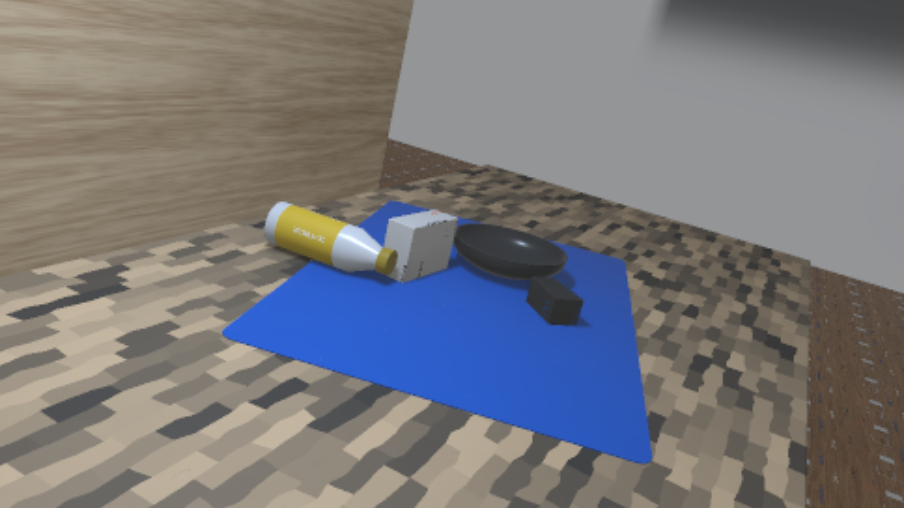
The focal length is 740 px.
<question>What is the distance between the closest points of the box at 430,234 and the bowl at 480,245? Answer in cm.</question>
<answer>1.0</answer>
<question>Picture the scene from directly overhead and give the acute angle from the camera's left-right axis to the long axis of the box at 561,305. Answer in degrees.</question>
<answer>71</answer>
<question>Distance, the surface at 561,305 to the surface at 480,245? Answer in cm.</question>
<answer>22.3</answer>
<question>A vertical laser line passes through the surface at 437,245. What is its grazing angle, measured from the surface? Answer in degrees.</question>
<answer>0</answer>
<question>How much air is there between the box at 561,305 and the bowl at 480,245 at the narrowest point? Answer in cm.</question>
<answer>2.6</answer>
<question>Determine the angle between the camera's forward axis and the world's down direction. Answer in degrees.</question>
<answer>73</answer>
